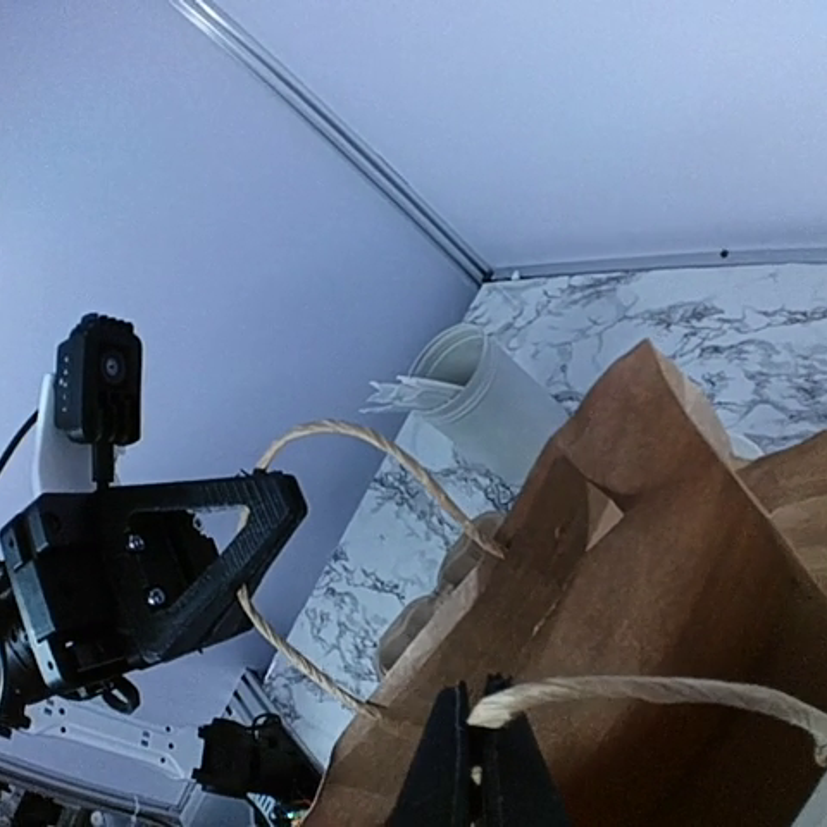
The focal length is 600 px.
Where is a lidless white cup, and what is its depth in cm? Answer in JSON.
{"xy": [500, 421], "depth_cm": 57.4}
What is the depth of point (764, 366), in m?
0.515
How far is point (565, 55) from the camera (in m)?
0.515
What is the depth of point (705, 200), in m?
0.593
